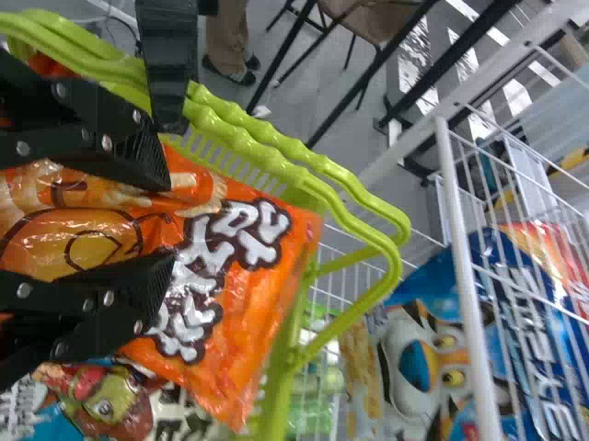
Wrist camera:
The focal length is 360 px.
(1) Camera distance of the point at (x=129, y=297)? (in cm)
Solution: The depth is 14.0 cm.
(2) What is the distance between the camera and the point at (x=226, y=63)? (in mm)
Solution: That's 1684 mm.
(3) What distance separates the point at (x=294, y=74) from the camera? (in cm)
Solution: Maybe 194.0 cm.
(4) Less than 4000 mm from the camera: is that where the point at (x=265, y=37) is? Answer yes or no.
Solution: yes
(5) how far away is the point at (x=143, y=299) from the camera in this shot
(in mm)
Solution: Approximately 146 mm.
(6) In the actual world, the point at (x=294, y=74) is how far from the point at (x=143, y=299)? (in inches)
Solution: approx 77.4 in
